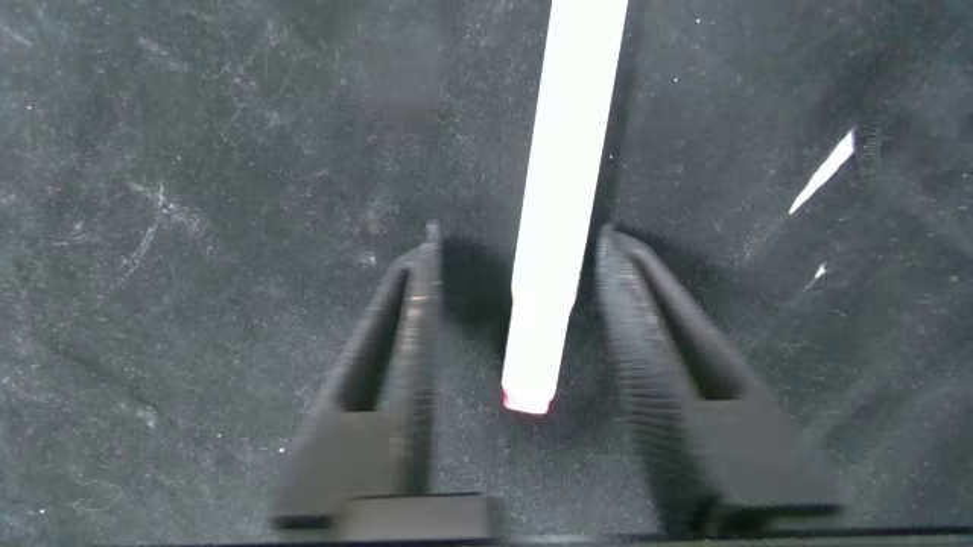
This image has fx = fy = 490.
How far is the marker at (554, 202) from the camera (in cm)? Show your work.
Actual size ≈ 1.7 cm
Edge pixels: (524, 198), (591, 209)
Size in the image = √((591 − 524)² + (209 − 198)²) = 68 px
Depth = focal length × actual size ÷ size in the image = 490 × 1.7 ÷ 68 = 12.2 cm
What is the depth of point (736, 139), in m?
0.117
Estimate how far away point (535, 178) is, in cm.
12.2
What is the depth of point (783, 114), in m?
0.116
